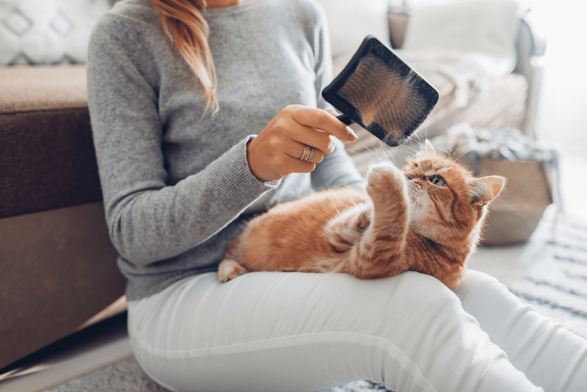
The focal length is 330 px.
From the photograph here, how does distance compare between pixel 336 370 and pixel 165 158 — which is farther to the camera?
pixel 165 158

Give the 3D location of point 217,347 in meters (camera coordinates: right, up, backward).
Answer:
(-0.14, -0.28, -0.61)

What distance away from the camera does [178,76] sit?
0.73 meters

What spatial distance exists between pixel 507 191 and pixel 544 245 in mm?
350

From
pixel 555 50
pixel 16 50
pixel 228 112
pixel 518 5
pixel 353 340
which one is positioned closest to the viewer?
pixel 353 340

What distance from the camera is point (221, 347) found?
2.01 ft

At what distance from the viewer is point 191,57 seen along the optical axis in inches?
27.6

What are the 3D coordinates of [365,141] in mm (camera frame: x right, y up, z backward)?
(321, 241, -1474)

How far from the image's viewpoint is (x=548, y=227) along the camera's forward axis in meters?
1.84

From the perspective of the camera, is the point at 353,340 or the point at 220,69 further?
the point at 220,69

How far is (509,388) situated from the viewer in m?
0.42

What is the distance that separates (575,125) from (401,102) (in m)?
4.20

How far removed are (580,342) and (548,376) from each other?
0.08 m

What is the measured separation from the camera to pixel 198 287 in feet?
2.32

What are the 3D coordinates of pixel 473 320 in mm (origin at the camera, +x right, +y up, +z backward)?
(279, -192, -515)

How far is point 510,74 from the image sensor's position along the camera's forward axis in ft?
8.09

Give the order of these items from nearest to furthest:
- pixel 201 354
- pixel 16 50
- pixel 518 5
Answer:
pixel 201 354
pixel 16 50
pixel 518 5

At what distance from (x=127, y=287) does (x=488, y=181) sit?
2.77 feet

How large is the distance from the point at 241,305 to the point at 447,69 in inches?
68.1

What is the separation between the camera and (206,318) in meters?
0.64

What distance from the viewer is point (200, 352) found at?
0.63 m

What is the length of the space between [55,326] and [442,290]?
37.6 inches

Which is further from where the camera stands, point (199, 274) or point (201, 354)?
point (199, 274)
